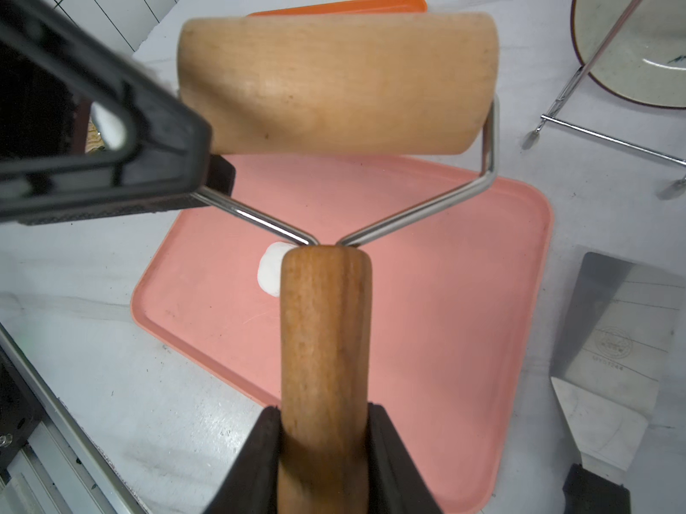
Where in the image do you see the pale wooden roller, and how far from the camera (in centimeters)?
[335,82], 7.9 centimeters

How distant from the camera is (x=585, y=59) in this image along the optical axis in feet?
0.896

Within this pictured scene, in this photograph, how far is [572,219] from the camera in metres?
0.280

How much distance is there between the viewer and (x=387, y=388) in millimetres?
251

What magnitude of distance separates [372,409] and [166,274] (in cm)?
33.2

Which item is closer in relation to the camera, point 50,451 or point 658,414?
point 658,414

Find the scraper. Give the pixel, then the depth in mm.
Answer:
(618, 339), 237 mm

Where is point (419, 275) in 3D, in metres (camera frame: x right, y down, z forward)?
(0.073, 0.017, 0.284)

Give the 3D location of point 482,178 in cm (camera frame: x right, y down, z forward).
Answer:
(4.4, -2.3, 9.4)

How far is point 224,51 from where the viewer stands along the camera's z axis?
0.254 feet

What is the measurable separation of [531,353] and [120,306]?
43.2 centimetres

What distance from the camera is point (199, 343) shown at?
296 millimetres

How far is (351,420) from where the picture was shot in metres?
0.072

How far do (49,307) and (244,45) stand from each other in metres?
0.460

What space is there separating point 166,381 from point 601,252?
1.405 feet

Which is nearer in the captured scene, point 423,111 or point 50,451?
point 423,111

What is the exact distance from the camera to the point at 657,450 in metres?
0.209

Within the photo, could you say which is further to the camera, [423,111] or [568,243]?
[568,243]

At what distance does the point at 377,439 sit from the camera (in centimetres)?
7.7
